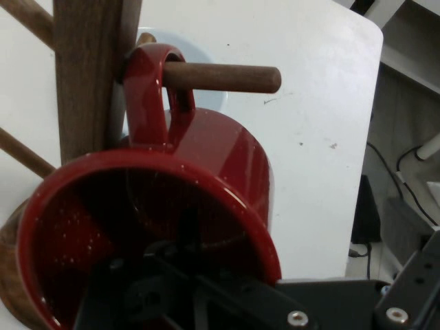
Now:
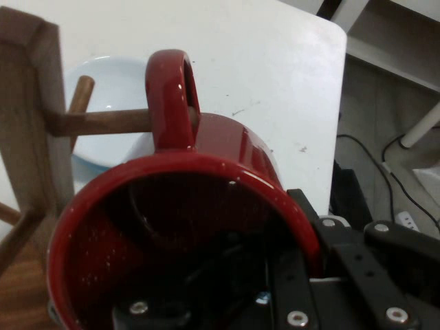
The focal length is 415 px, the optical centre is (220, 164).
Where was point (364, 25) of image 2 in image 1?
[391, 31]
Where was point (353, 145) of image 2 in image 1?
[369, 152]
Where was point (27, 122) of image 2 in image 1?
[96, 60]
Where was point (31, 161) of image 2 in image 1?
[88, 109]
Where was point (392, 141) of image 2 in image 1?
[408, 152]
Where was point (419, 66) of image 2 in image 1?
out of view
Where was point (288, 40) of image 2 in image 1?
[324, 33]
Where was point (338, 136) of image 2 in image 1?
hidden
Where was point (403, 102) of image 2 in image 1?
[422, 114]
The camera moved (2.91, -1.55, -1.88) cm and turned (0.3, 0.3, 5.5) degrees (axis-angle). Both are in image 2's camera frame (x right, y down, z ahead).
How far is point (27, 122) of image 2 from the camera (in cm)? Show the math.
In image 1: (96, 60)
Lens distortion: small
Corrected for the turn = (96, 60) rotated by (-0.3, -0.3, -5.5) degrees = (84, 75)
Shift in x = 84 - 27 = 57 px
Pixels from centre = 84 - 220 = -136 px
Depth = (focal length · move right - pixels from centre · move ahead) / shift = (415 · 2.91 - (-136) · (-1.88)) / 57 = (1207.65 - 255.68) / 57 = 951.97 / 57 = 16.7 cm
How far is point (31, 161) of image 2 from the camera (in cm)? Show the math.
In image 1: (88, 109)
Lens distortion: small
Corrected for the turn = (88, 109) rotated by (-0.3, -0.3, -5.5) degrees = (81, 124)
Shift in x = 81 - 31 = 50 px
Pixels from centre = 81 - 220 = -139 px
Depth = (focal length · move right - pixels from centre · move ahead) / shift = (415 · 2.91 - (-139) · (-1.88)) / 50 = (1207.65 - 261.32) / 50 = 946.33 / 50 = 18.9 cm
